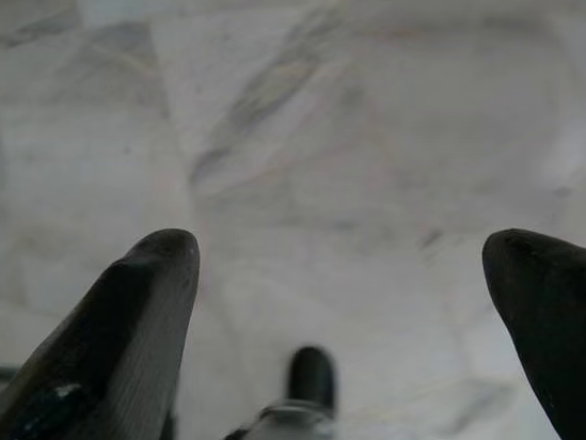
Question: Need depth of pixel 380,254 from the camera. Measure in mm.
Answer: 643 mm

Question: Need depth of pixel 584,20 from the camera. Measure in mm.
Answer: 803 mm

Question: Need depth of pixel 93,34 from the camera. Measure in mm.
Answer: 812 mm

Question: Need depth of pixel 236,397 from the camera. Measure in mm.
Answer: 634 mm

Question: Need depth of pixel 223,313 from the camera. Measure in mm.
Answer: 660 mm

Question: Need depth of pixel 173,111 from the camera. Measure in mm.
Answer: 745 mm

